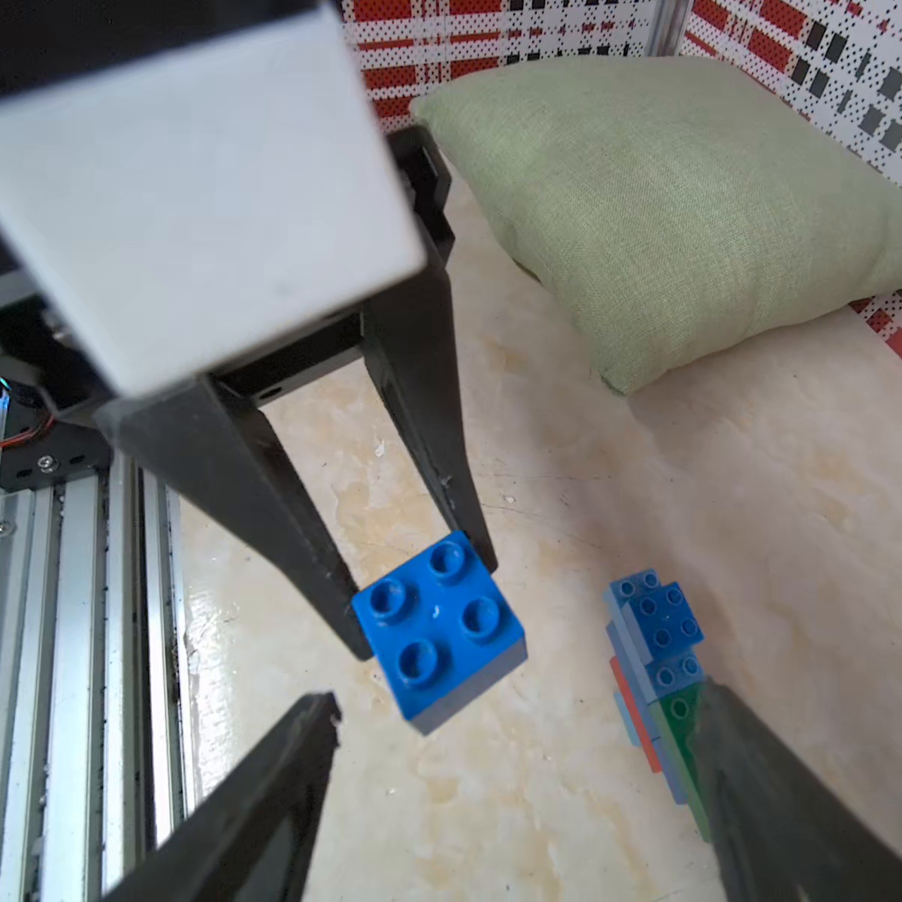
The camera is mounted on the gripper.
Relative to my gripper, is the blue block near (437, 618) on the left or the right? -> Left.
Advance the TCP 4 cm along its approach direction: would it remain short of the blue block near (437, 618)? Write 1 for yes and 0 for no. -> 0
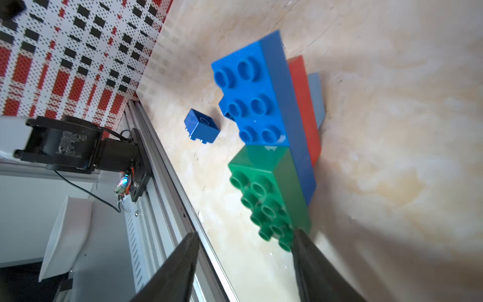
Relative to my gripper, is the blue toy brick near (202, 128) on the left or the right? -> Left.
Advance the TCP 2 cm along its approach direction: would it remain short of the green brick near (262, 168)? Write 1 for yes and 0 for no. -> 0
